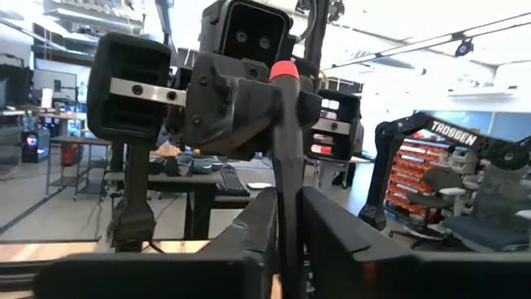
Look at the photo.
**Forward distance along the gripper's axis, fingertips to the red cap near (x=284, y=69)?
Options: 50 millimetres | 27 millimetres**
27 millimetres

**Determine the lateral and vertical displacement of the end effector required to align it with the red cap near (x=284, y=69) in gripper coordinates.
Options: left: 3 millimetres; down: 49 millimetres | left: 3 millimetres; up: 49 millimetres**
left: 3 millimetres; up: 49 millimetres

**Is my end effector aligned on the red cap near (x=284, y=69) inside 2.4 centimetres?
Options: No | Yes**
No

